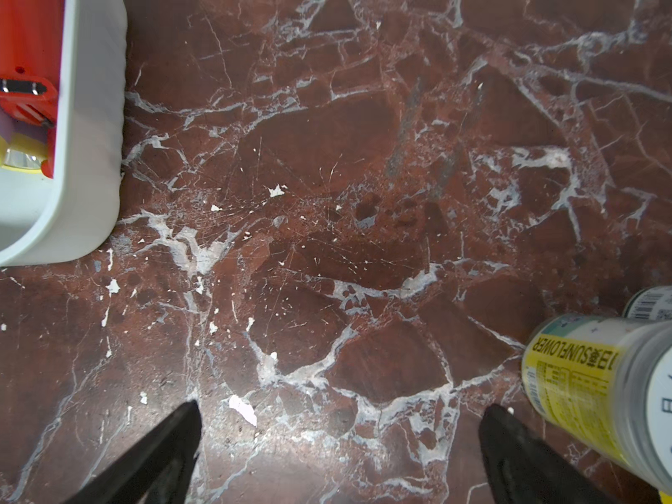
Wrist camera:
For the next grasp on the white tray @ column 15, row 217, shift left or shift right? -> Left.
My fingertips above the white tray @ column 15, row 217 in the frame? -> No.
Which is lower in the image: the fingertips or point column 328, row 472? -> Point column 328, row 472.
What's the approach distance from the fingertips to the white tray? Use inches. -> 5.7 in.
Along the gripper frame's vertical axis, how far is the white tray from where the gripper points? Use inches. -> Up: 0.5 in.
